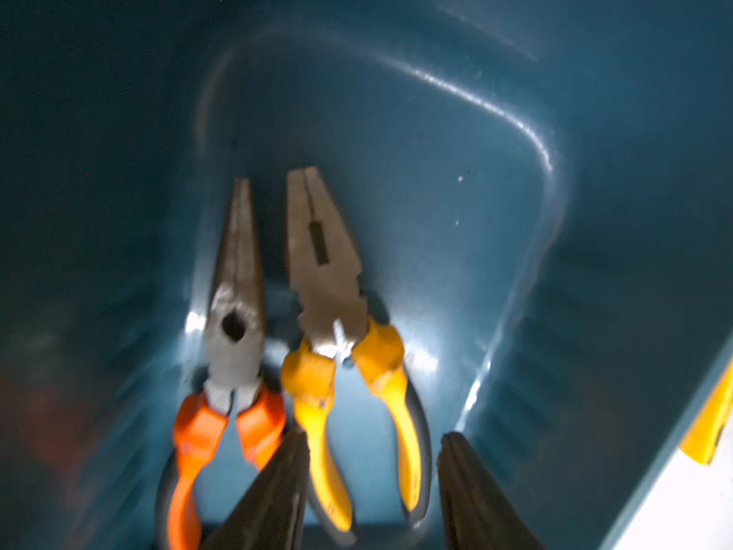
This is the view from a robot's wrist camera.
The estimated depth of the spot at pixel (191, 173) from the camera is 98 millimeters.
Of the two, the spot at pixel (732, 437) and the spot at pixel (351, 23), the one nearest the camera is the spot at pixel (351, 23).
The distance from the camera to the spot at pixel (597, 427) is 102 millimeters.
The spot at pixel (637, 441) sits 90 millimeters from the camera.
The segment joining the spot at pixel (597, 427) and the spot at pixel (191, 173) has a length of 154 millimeters.
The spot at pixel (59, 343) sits 67 millimeters from the camera.
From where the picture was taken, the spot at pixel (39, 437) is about 68 millimeters away.
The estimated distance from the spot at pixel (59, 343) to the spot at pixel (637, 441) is 153 millimeters.
